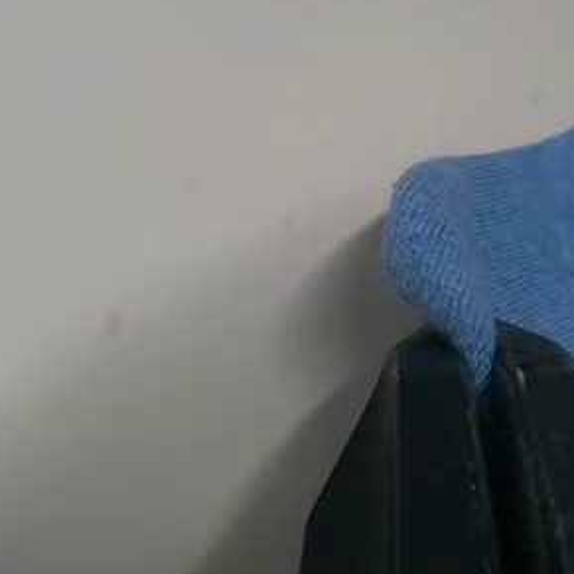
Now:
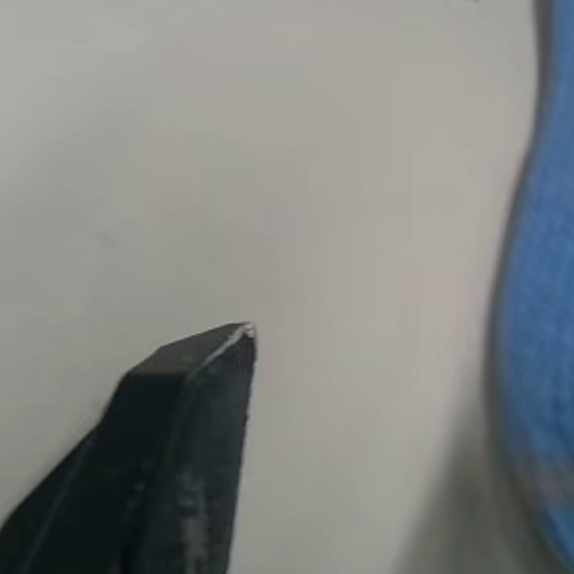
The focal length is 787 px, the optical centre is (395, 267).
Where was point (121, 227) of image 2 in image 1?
[197, 173]
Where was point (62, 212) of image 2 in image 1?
[147, 145]
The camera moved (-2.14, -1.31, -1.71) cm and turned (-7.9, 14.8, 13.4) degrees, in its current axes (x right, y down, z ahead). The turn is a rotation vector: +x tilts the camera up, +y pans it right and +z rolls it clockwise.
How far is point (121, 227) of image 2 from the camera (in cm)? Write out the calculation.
Match in image 1: (197, 173)
Lens distortion: small
With the camera's turn undone = (197, 173) rotated by (7.9, -14.8, -13.4) degrees = (-80, 125)
Parallax in x = -80 - 121 = -201 px
Pixels from centre = -80 - 395 = -475 px
Depth = (focal length × move right - pixels from centre × move ahead) / parallax = (787 × (-2.14) - (-475) × (-1.71)) / (-201) = (-1684.18 - 812.25) / (-201) = -2496.43 / (-201) = 12.4 cm
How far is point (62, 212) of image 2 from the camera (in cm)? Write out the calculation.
Match in image 1: (147, 145)
Lens distortion: small
With the camera's turn undone = (147, 145) rotated by (7.9, -14.8, -13.4) degrees = (-153, 105)
Parallax in x = -153 - 62 = -215 px
Pixels from centre = -153 - 395 = -548 px
Depth = (focal length × move right - pixels from centre × move ahead) / parallax = (787 × (-2.14) - (-548) × (-1.71)) / (-215) = (-1684.18 - 937.08) / (-215) = -2621.26 / (-215) = 12.2 cm
